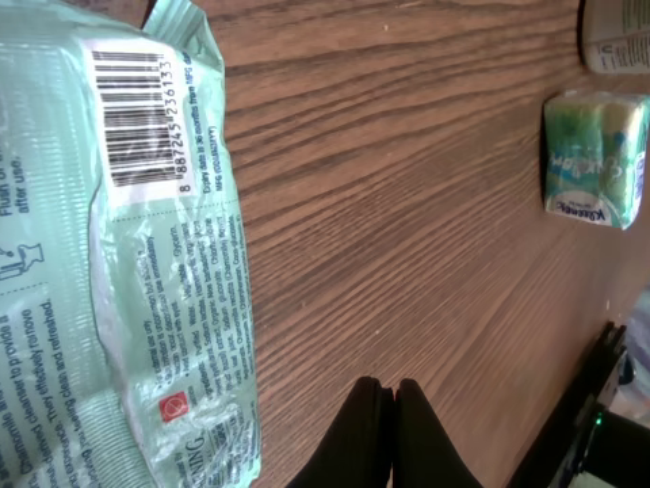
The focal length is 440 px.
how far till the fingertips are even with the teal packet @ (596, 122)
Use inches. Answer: 6.7 in from the fingertips.
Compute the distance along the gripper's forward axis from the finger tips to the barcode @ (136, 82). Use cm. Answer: The barcode @ (136, 82) is 1.3 cm ahead.
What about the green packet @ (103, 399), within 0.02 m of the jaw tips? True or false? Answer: False.
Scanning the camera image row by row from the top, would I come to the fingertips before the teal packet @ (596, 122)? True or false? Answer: False.
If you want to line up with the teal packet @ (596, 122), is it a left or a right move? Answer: Confirmed: right.
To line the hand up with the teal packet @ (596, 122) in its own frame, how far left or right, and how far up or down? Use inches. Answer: Shift 4.5 in to the right and 1.1 in up.
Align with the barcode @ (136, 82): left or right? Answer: Confirmed: left.
